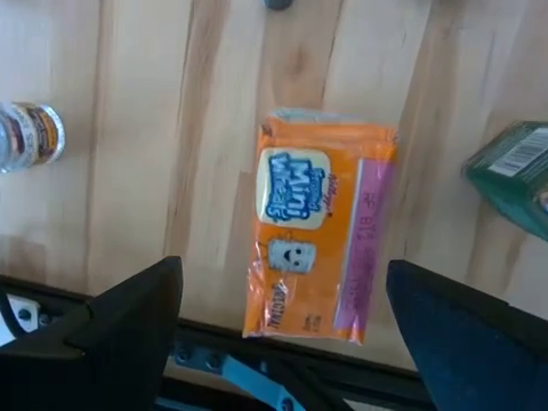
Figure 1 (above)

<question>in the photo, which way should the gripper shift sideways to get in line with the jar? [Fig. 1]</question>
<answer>left</answer>
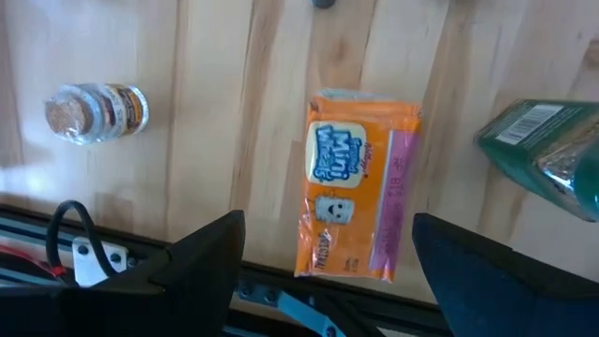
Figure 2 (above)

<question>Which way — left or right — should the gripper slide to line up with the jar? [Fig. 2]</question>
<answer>left</answer>
